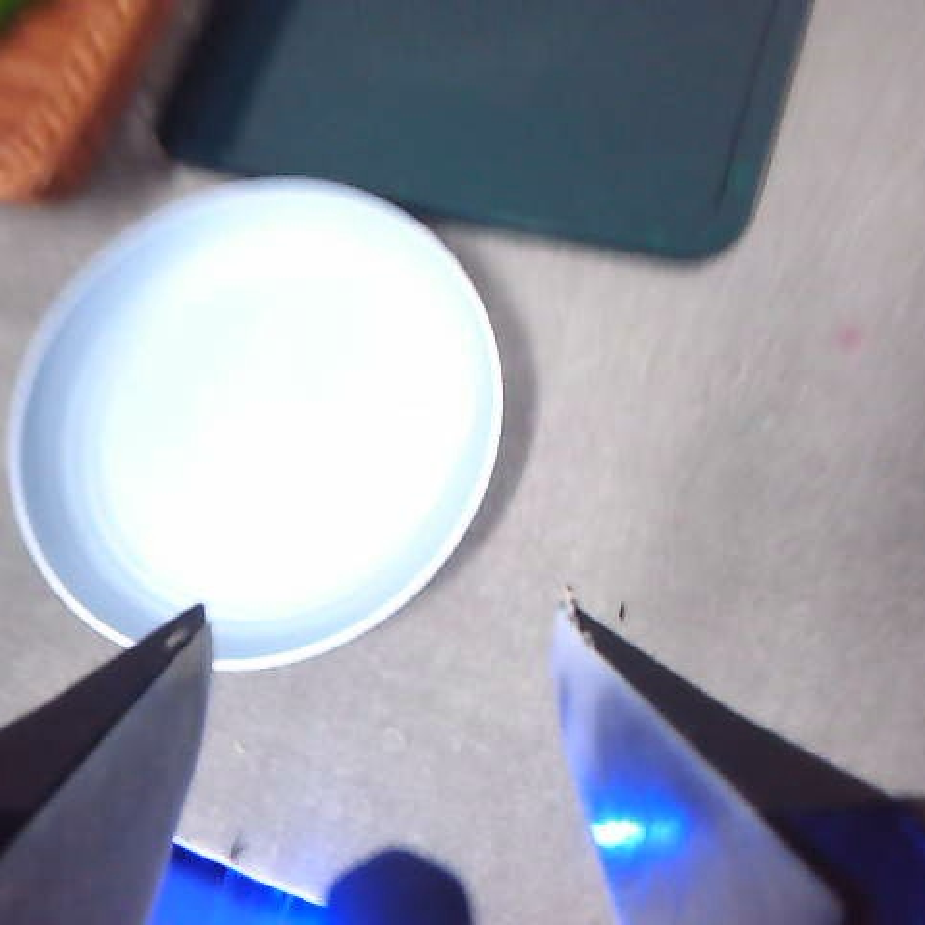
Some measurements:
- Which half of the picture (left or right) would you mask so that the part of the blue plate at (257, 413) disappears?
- left
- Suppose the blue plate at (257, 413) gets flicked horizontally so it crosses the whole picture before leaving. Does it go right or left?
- right
